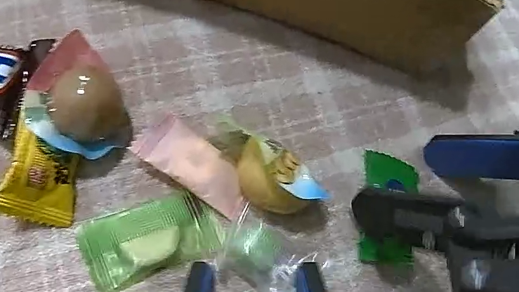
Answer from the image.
After a horizontal mirror of the image, is the pale green packet @ (126, 245) found to the right or left of the yellow packet @ (38, 185)?

left

If the arm on the image's left takes whichever of the two is further left, which does it take, the yellow packet @ (38, 185) or the pink sachet @ (168, 145)?

the yellow packet

Someone sharing the camera's viewpoint is told to glance toward the pale green packet @ (126, 245). With 12 o'clock straight ahead, should they glance nearer 9 o'clock or 3 o'clock?

9 o'clock

